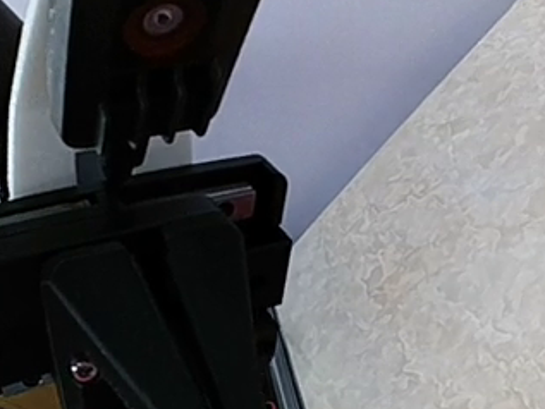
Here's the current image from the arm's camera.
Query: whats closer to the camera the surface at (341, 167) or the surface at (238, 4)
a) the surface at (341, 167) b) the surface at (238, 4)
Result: b) the surface at (238, 4)
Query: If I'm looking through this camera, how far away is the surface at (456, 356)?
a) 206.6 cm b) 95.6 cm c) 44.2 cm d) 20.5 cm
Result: c) 44.2 cm
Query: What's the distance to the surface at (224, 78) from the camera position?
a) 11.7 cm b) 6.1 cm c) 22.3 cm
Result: a) 11.7 cm
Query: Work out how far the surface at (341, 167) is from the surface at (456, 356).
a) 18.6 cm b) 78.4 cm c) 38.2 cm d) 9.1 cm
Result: c) 38.2 cm
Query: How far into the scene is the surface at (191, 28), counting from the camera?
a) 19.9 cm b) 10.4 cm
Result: b) 10.4 cm
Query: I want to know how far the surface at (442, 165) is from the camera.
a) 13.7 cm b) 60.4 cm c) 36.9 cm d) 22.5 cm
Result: b) 60.4 cm
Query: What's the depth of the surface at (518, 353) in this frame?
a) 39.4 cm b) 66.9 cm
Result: a) 39.4 cm
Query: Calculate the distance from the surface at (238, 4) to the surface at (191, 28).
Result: 0.9 cm
